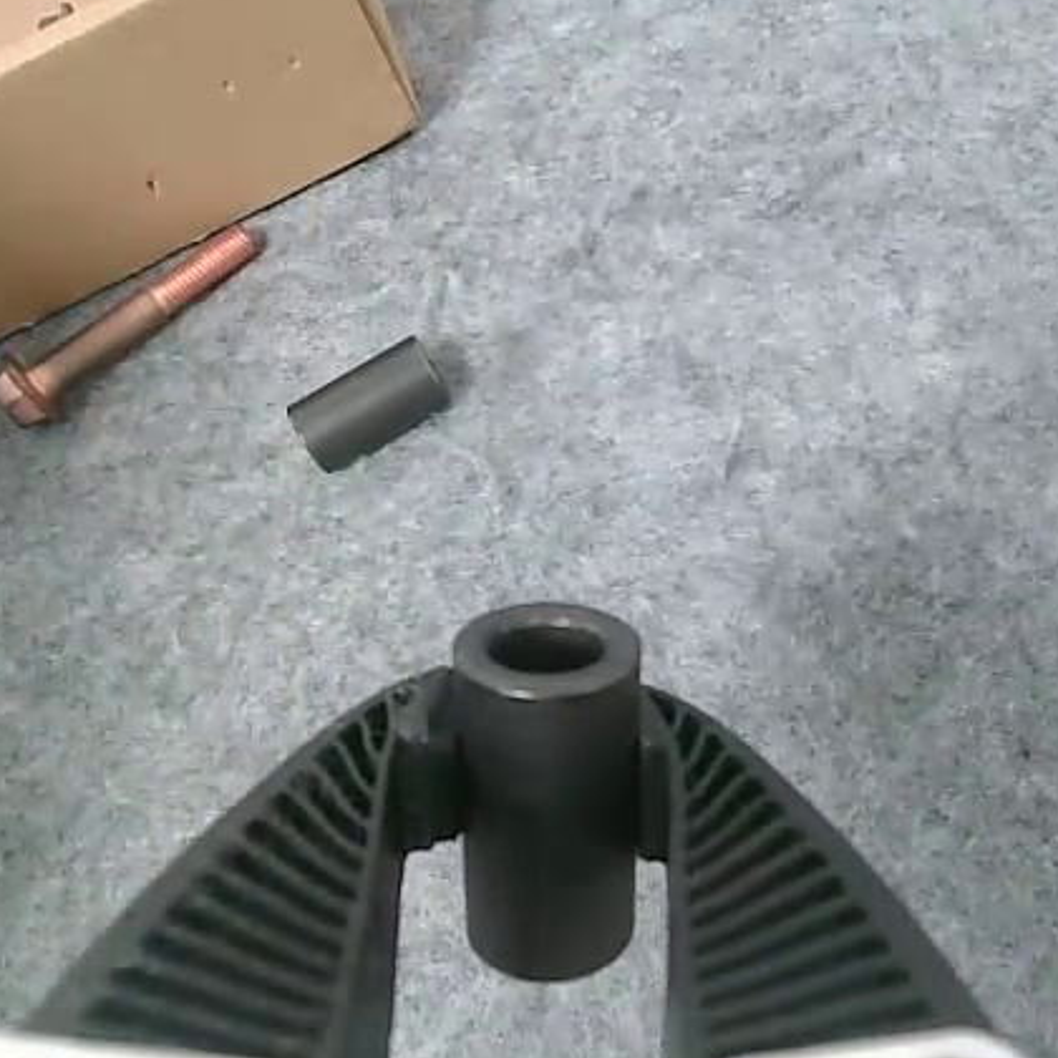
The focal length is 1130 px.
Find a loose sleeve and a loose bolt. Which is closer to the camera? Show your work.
Loose sleeve: at (369, 401), depth ~ 25.7 cm
Loose bolt: at (124, 326), depth ~ 28.8 cm
Depths: 25.7 < 28.8
Closer: loose sleeve
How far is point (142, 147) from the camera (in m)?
0.274
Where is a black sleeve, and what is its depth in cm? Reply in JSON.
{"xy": [545, 779], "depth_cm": 11.9}
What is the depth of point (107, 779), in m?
0.249
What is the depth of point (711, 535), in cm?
24.3
